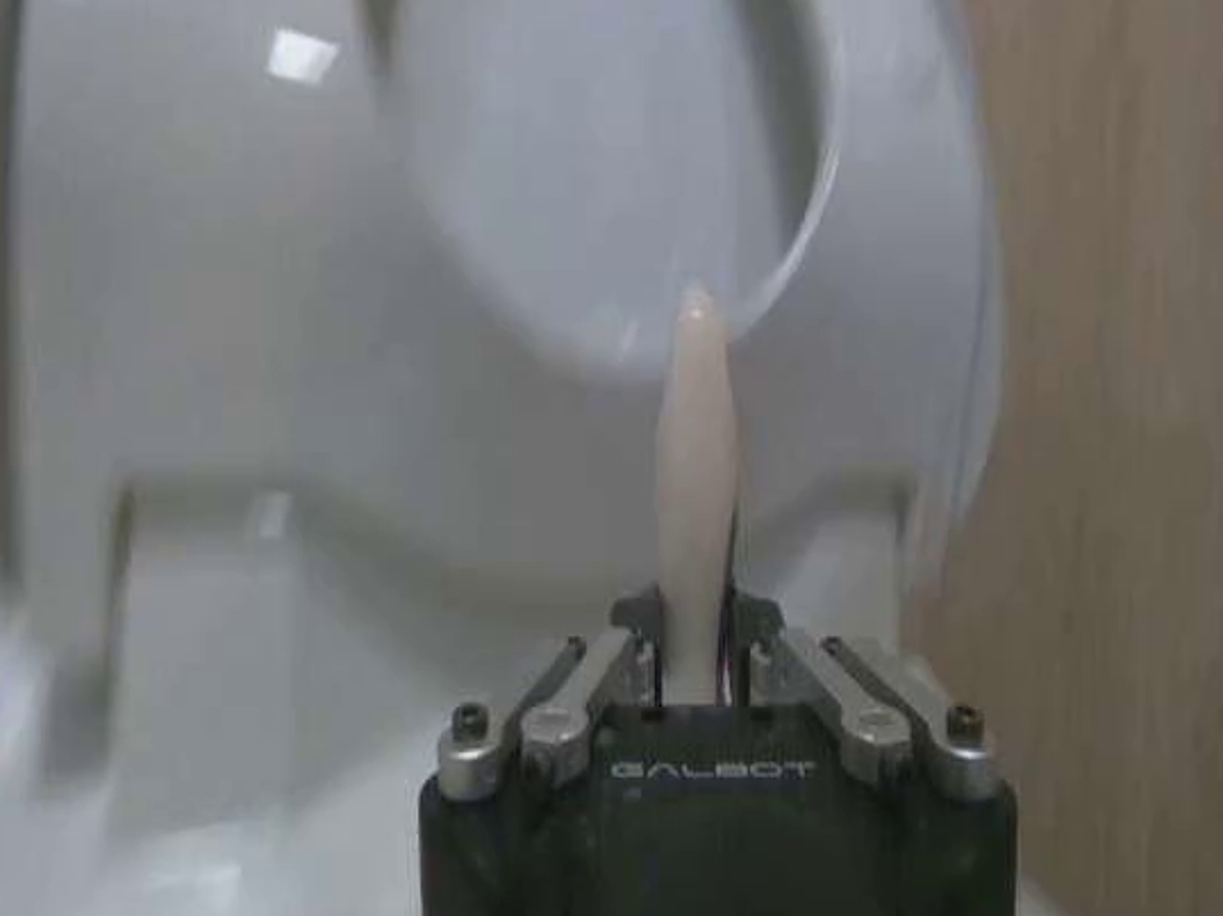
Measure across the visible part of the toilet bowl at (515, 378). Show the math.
Physical size: about 39.3 cm
Edges: (10, 378), (996, 378)
Size in pixels = 996 - 10 = 986 px
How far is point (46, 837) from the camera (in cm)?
21.7
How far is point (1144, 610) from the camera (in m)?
0.58
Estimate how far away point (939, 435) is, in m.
0.37
